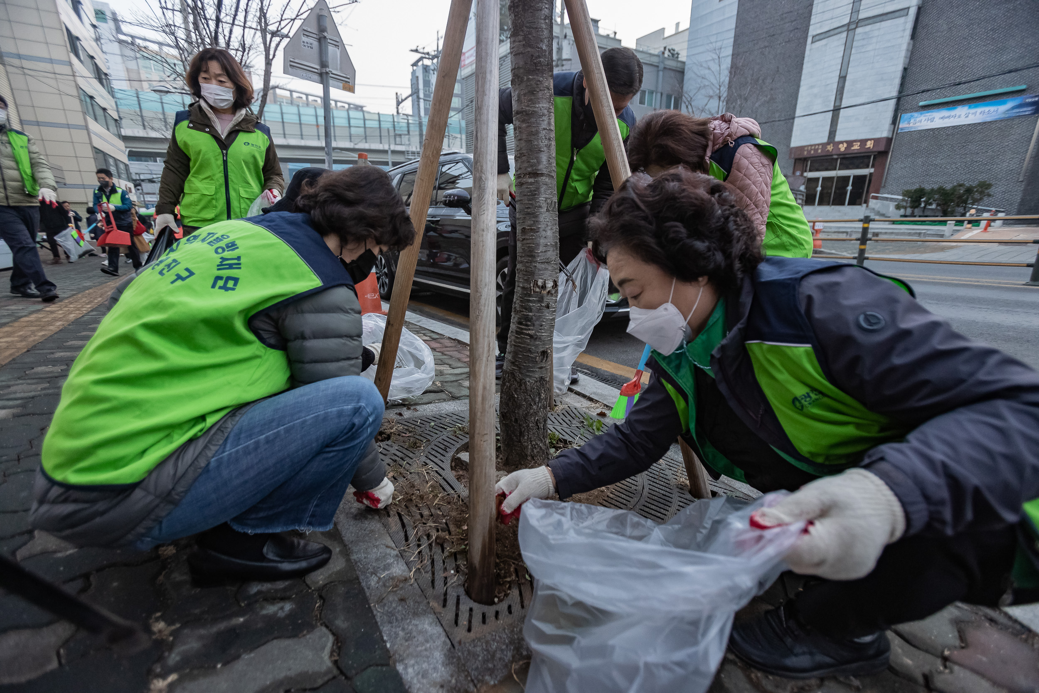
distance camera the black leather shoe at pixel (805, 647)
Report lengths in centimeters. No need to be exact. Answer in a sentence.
From the viewpoint of this photo, the black leather shoe at pixel (805, 647) is 93 cm away.

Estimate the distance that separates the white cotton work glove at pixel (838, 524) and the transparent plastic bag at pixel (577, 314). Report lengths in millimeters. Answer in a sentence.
The distance separating the white cotton work glove at pixel (838, 524) and the transparent plastic bag at pixel (577, 314) is roughly 1394 mm.

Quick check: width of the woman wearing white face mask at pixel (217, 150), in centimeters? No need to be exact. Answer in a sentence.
For the woman wearing white face mask at pixel (217, 150), the width is 37 cm.

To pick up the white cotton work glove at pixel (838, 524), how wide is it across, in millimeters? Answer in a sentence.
The true width of the white cotton work glove at pixel (838, 524) is 125 mm.

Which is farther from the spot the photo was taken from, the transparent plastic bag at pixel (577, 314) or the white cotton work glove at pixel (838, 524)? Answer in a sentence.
Checking the transparent plastic bag at pixel (577, 314) against the white cotton work glove at pixel (838, 524), the farther from the camera turns out to be the transparent plastic bag.

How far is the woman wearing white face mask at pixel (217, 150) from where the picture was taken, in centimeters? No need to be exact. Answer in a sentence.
The woman wearing white face mask at pixel (217, 150) is at a depth of 204 cm.

